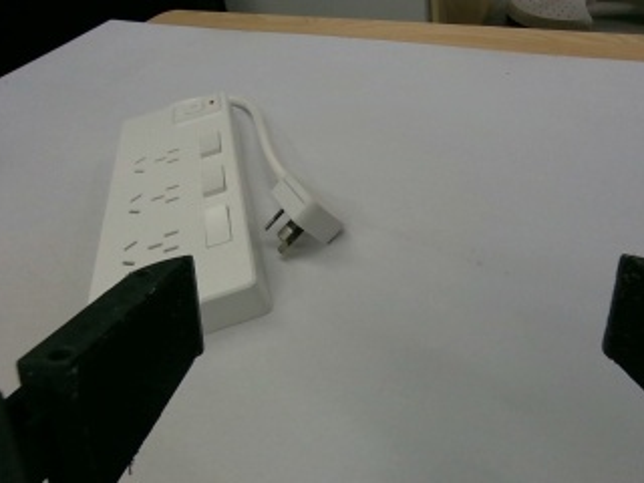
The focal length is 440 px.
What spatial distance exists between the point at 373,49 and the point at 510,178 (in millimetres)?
226

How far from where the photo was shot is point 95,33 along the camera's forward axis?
62.4 cm

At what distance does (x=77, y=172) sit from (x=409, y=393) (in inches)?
12.68

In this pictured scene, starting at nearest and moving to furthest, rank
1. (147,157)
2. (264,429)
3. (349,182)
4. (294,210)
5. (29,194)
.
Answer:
(264,429), (294,210), (349,182), (147,157), (29,194)

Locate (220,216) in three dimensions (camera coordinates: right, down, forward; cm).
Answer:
(-5.6, -1.4, 25.1)

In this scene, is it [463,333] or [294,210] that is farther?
[294,210]

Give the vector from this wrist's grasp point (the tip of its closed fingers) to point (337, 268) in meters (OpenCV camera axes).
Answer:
(-0.010, 0.008, 0.128)

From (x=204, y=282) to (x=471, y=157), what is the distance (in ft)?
0.60

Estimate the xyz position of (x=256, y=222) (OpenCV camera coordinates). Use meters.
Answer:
(-0.040, -0.012, 0.275)

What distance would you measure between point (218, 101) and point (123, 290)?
0.972ft

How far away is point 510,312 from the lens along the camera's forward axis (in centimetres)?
19.7

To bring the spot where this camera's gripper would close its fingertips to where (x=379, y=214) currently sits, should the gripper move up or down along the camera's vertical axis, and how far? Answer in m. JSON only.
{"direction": "up", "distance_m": 0.023}

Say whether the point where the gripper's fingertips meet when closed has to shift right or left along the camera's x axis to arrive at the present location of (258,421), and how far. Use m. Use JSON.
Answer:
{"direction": "left", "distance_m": 0.046}

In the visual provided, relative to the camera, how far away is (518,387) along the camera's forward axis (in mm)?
174

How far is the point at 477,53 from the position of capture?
1.223 ft

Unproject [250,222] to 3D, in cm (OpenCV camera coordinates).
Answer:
(-4.0, -1.1, 25.4)

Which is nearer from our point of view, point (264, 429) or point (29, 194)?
point (264, 429)

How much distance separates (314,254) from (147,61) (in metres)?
0.39

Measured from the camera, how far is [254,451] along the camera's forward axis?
181 millimetres

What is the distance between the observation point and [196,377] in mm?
212

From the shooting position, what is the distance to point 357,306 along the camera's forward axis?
219mm

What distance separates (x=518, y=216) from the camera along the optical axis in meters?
0.24

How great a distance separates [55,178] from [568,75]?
0.41m

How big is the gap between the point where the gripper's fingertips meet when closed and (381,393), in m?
0.10

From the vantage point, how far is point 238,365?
8.32 inches

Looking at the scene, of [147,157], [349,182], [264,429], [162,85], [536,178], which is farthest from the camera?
[162,85]

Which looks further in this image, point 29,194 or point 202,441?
point 29,194
